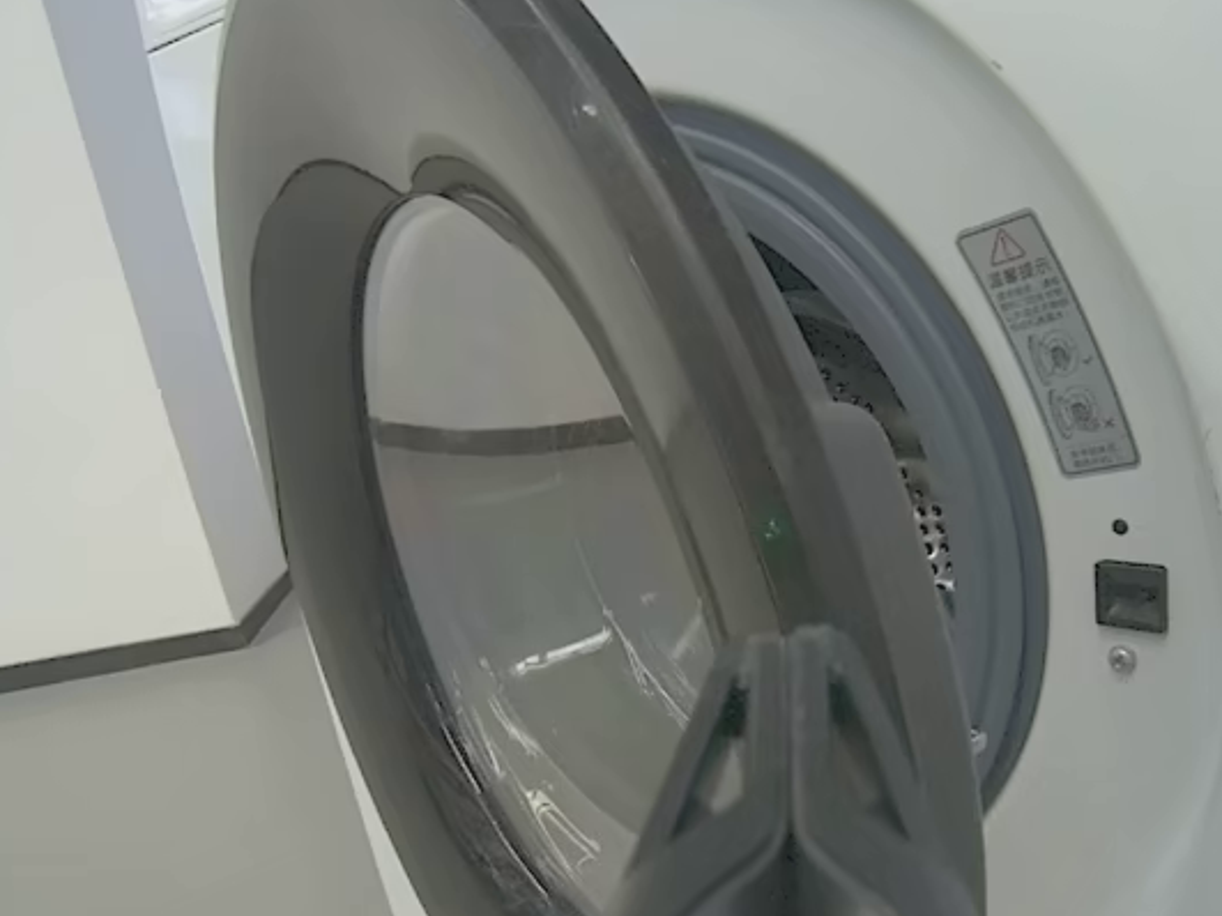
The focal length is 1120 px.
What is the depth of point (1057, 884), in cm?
37.7
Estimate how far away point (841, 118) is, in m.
0.34
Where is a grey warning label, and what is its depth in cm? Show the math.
Pixel: (1052, 341)
Endpoints: (993, 221), (1111, 471)
Apparent span = √((1111 - 993)² + (471 - 221)²) = 276 px
True span ≈ 8.0 cm
Depth = focal length · true span / apparent span = 1120 · 8.0 / 276 = 32.5 cm
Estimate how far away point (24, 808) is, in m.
1.27
